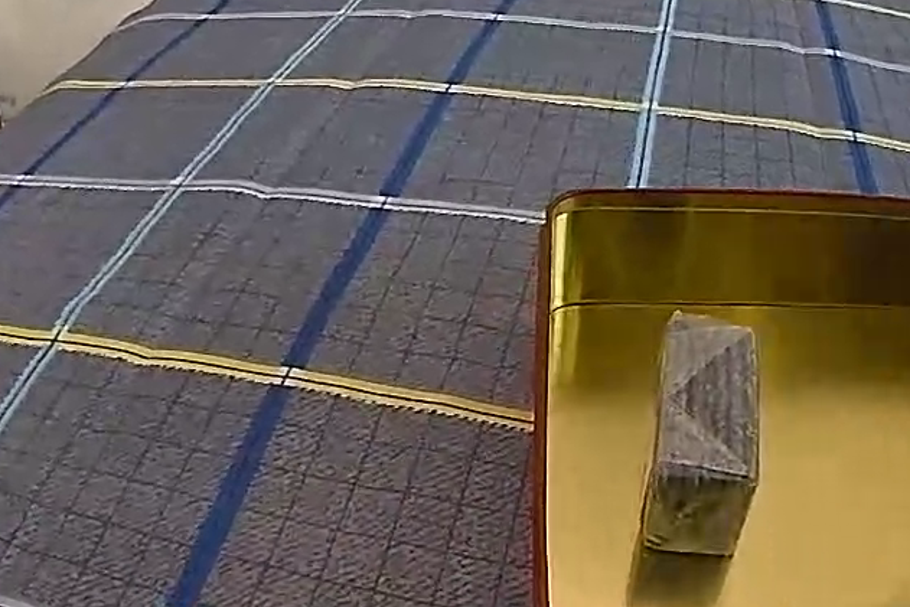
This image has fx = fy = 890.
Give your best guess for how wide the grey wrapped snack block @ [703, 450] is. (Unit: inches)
Approx. 1.1 inches.
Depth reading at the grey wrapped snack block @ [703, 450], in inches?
Approx. 8.5 inches.
